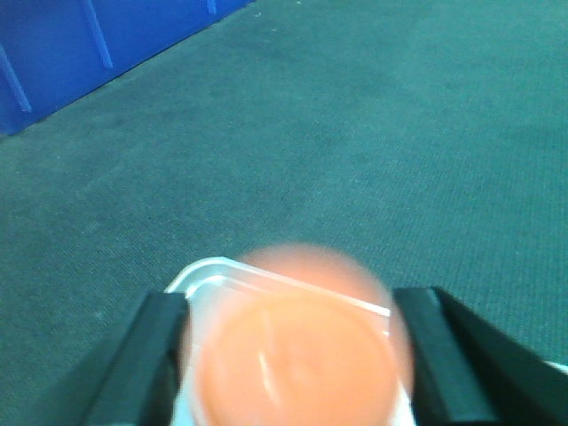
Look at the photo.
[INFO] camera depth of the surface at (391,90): 0.388 m
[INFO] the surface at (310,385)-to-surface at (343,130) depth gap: 0.235 m
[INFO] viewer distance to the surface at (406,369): 0.090 m
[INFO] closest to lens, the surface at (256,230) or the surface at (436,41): the surface at (256,230)
